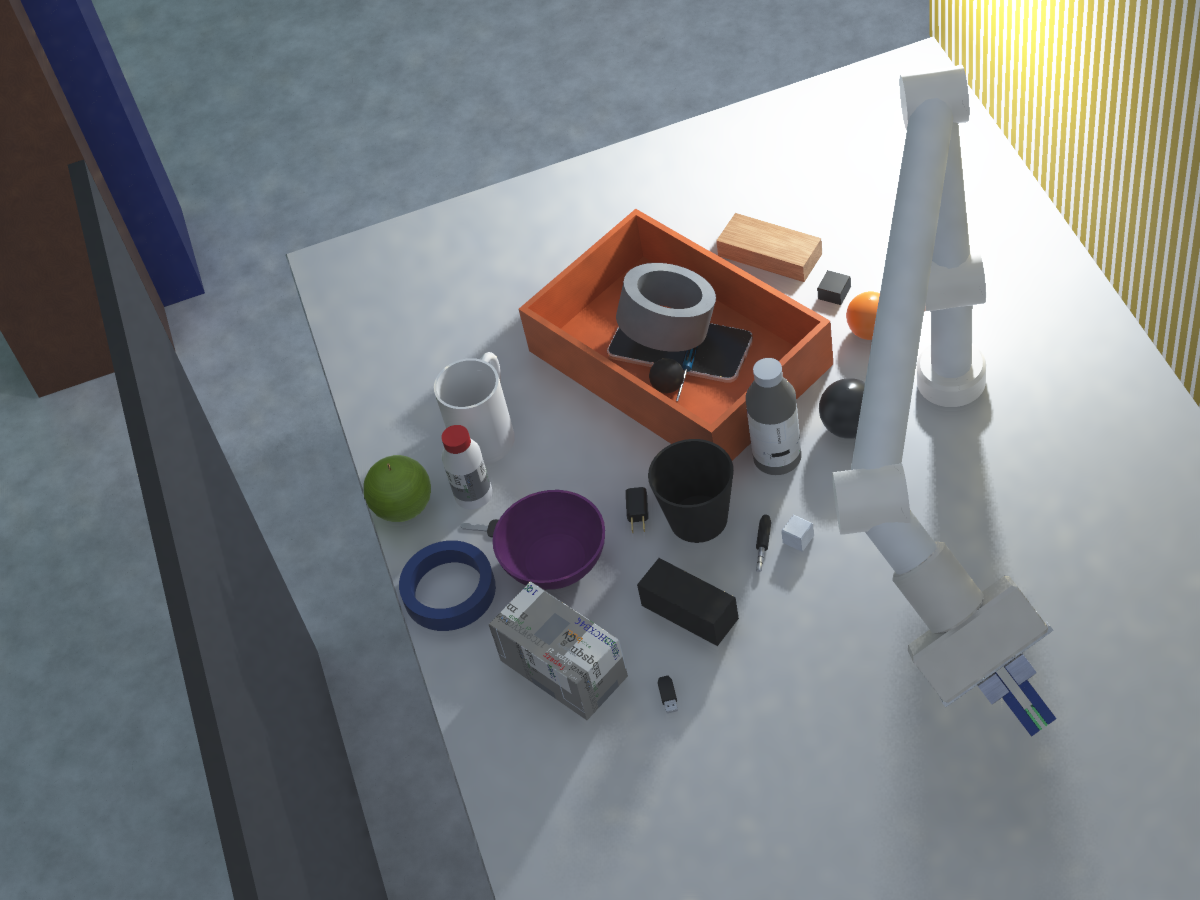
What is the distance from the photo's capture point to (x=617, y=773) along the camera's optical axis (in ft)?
6.353

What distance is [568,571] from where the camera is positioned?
2.092 m

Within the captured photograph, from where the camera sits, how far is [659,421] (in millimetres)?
2168

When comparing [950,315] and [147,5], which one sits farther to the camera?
[147,5]

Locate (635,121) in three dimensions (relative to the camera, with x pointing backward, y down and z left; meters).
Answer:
(-3.777, -0.639, -0.069)

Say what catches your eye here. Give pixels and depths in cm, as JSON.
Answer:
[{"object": "block", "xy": [834, 287], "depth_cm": 226.9}]

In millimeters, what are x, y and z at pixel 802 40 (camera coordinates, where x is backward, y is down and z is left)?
(-3854, -813, -402)

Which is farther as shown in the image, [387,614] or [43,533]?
[43,533]

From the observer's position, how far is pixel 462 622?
2064 millimetres

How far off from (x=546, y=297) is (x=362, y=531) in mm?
1092

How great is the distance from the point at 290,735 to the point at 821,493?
2.316 feet

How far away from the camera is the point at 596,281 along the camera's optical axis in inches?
91.28

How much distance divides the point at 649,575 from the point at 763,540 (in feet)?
0.441

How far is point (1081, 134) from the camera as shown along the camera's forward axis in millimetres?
2172

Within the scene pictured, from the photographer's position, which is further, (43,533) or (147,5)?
(147,5)

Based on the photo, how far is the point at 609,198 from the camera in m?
2.441

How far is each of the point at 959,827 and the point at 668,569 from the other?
0.401 meters

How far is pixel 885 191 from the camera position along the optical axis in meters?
2.381
